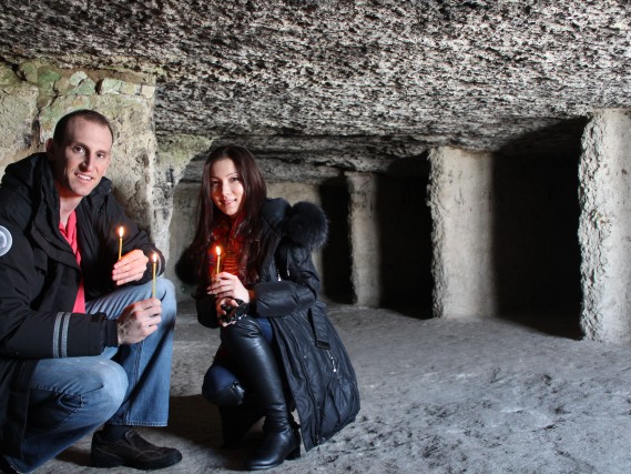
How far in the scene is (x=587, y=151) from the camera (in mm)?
4559

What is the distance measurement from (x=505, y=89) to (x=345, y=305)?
3.71 metres

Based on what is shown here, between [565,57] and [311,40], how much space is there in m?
1.34

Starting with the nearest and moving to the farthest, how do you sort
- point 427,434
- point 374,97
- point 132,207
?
1. point 427,434
2. point 132,207
3. point 374,97

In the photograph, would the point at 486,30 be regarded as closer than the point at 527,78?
Yes

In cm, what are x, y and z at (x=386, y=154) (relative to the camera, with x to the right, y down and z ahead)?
(67, -78, 607)

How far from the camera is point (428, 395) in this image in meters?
3.21

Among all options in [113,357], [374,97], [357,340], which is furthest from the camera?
[357,340]

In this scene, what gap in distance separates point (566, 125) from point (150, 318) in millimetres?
3948

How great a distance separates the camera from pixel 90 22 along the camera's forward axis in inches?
108

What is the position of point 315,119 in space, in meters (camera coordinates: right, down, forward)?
(0.00, -0.85, 4.61)

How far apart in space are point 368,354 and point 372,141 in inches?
78.6

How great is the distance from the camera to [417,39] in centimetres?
300

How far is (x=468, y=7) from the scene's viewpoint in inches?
104

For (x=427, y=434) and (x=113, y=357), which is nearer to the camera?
(x=113, y=357)

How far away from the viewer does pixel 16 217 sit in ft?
6.16

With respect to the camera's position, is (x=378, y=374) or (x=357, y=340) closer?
(x=378, y=374)

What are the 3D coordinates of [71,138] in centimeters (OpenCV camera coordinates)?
(-78, -31, 204)

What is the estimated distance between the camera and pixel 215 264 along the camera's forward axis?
2.38 meters

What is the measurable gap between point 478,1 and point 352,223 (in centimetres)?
457

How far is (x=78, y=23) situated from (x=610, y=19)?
2.32m

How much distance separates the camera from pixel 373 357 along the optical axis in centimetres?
422

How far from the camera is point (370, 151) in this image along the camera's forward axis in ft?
19.6
